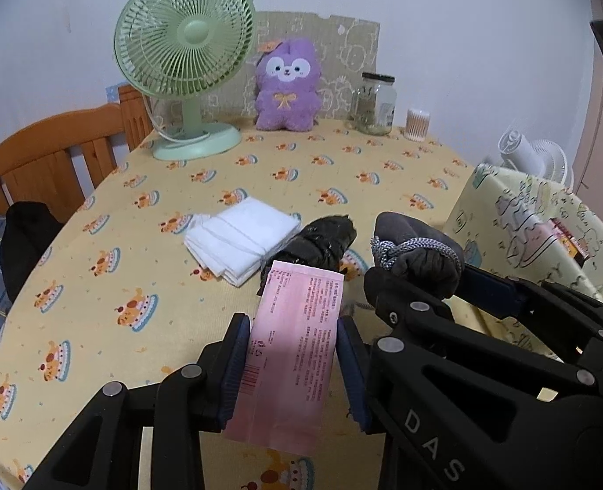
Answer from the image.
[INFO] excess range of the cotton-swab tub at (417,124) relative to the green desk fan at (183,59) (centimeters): 25.7
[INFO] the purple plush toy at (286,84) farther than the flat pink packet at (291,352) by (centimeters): 36.4
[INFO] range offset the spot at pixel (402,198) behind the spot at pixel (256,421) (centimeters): 24.0
